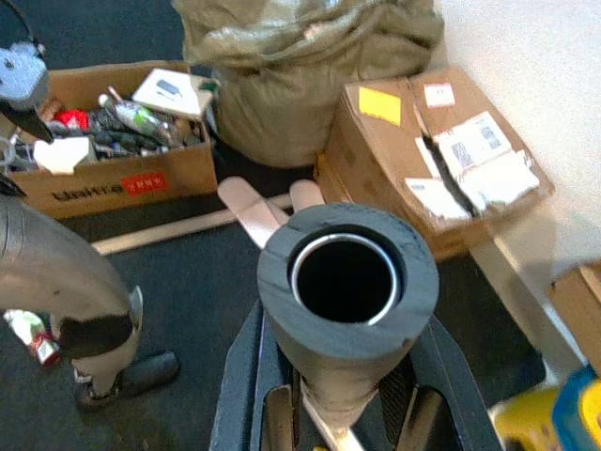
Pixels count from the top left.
<question>Depth-wise, pixel column 280, row 272 or pixel column 25, row 287: which comes first?</question>
<answer>pixel column 280, row 272</answer>
<question>What's the z-distance of pixel column 355, row 14 from the camera (mm)?</question>
<answer>769mm</answer>
<question>Distance of pixel column 307, row 162 from camera < 400mm? Write 1 for yes and 0 for no.</question>
<answer>0</answer>
<question>Has pixel column 98, row 430 got more than 2000mm of space between it and the camera? Write 1 for yes and 0 for no.</question>
<answer>0</answer>
<question>Range to pixel column 304, row 240 (mm)?</question>
<answer>68mm</answer>
<question>Pixel column 355, row 260 — depth (mm)?</question>
<answer>70mm</answer>
<question>Between pixel column 355, row 260 and pixel column 355, row 14, how far is it (mm)?</question>
<answer>820mm</answer>
